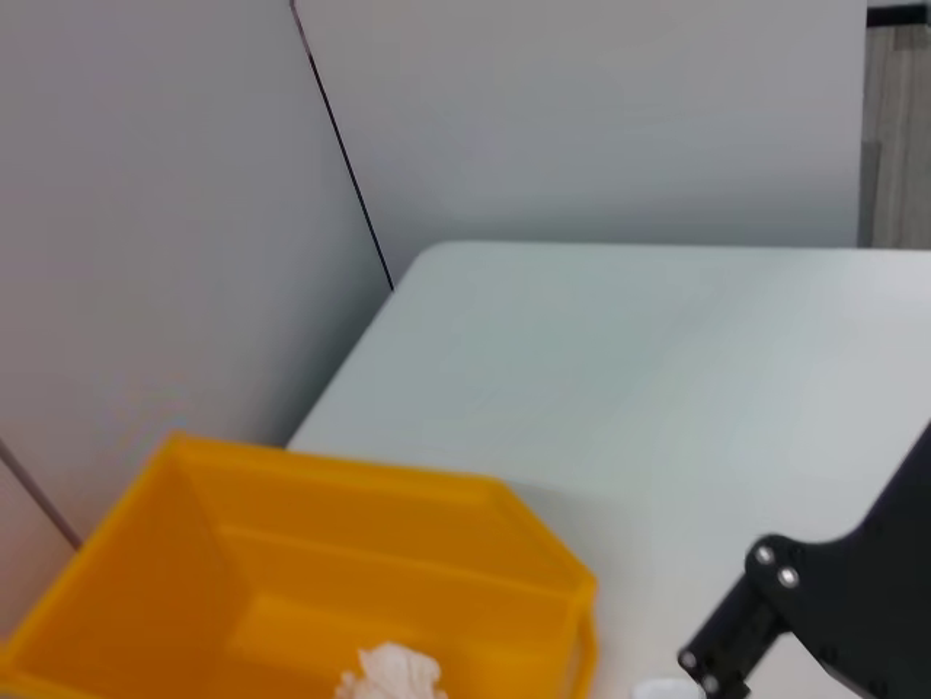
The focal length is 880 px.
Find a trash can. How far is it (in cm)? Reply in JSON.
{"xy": [291, 567], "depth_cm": 47.4}
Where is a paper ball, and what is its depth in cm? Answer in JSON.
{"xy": [392, 676], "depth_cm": 39.9}
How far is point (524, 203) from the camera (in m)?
0.737
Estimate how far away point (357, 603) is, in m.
0.472
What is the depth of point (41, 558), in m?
0.456
